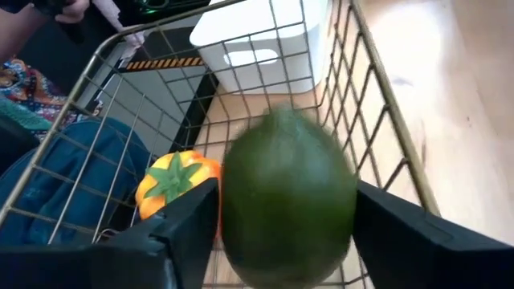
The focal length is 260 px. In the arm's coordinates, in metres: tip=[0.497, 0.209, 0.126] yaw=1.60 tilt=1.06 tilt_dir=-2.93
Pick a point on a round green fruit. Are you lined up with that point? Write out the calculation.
Round green fruit: at (287, 197)
Spot straight below the gripper: (281, 189)
Error right in the image ≈ 0.006 m
Error up in the image ≈ -0.018 m
Image right, in the arm's axes = (cos(yaw), sin(yaw)) = (cos(1.60), sin(1.60)) = (-0.029, 1.000)
Image up, in the arm's axes = (-sin(yaw), cos(yaw)) = (-1.000, -0.029)
Move = error right × image right + error up × image up = 0.006 × (-0.029, 1.000) + (-0.018) × (-1.000, -0.029) = (0.018, 0.007) m
Target = tip + move = (0.497, 0.209) + (0.018, 0.007) = (0.515, 0.216) m
Length of the move = √(0.018² + 0.007²) = 0.019 m
Lined up (within 0.02 m)? 0.019 < 0.02, so yes
